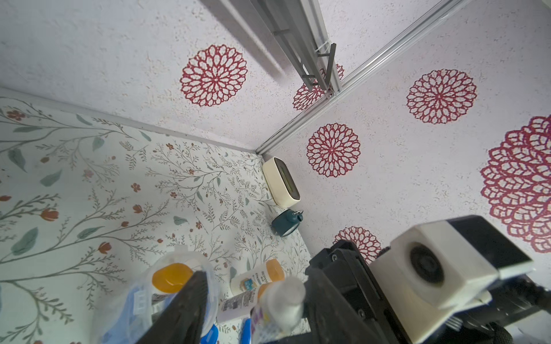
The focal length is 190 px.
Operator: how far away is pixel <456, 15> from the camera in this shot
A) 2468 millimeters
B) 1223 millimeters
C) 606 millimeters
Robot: C)
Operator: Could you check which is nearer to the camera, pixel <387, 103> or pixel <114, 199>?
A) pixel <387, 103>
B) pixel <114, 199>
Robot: B)
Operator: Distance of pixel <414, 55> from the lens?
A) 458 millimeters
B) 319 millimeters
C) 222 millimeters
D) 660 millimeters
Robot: D)
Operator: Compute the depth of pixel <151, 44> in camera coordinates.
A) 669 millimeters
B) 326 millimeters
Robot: B)
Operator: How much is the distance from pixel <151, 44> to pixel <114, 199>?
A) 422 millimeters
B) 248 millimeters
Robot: B)
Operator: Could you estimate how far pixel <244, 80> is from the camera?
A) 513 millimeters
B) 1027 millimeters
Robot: A)
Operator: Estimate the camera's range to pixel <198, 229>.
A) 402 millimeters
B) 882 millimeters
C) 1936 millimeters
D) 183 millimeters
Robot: A)
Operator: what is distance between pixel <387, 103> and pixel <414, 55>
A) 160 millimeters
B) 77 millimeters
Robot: A)
